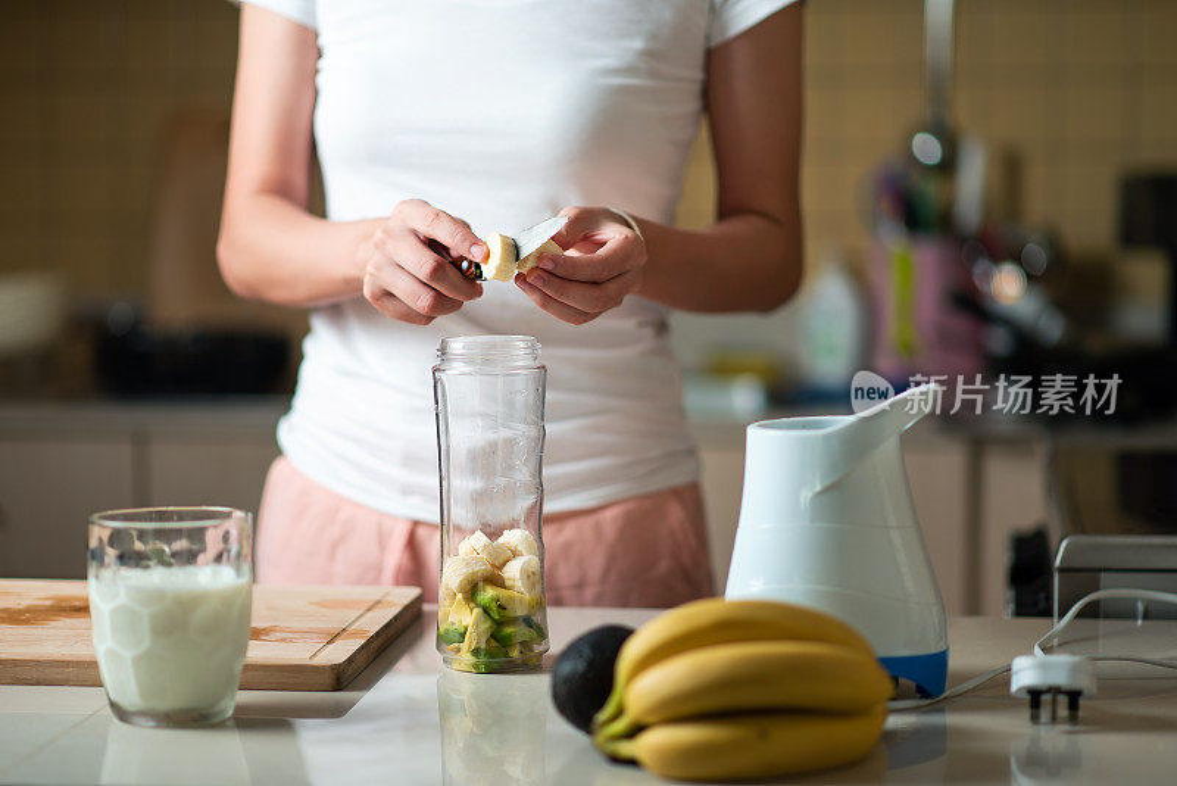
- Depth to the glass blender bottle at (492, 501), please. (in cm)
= 135.6
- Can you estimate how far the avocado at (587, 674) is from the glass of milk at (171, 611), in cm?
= 23.7
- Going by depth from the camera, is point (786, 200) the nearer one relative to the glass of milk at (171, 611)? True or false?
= false
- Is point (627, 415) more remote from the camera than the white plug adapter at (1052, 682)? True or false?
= true
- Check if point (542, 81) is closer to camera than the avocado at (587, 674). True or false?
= false
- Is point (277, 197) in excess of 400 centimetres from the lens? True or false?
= false
